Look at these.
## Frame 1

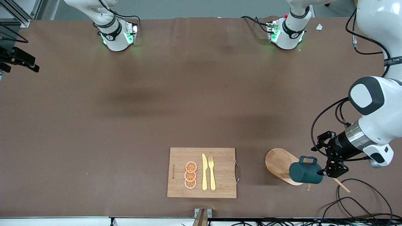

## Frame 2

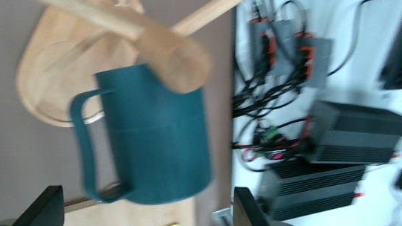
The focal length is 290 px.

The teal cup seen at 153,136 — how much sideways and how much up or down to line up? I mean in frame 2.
Approximately 2mm right and 33mm up.

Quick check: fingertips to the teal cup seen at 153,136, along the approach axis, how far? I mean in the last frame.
About 25mm along the axis.

